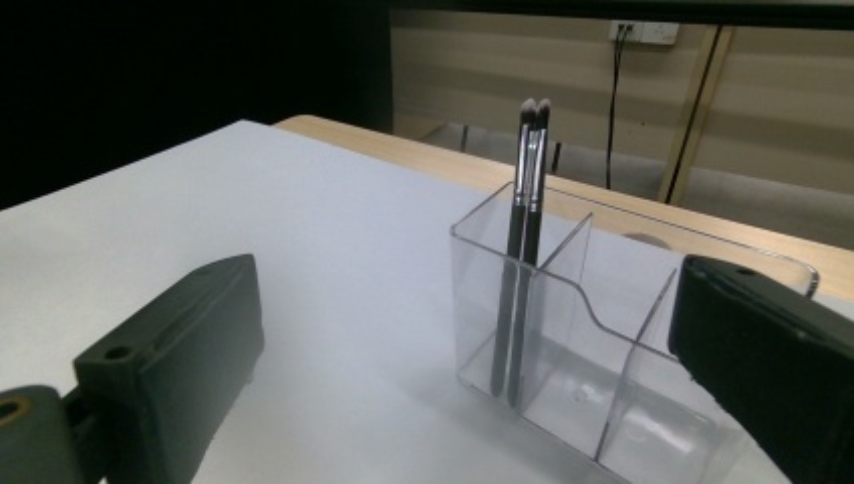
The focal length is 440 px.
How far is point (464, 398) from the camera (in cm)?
23.9
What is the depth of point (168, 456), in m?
0.061
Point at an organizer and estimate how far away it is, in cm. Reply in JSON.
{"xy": [613, 398], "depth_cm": 17.6}
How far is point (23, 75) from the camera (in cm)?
65.4
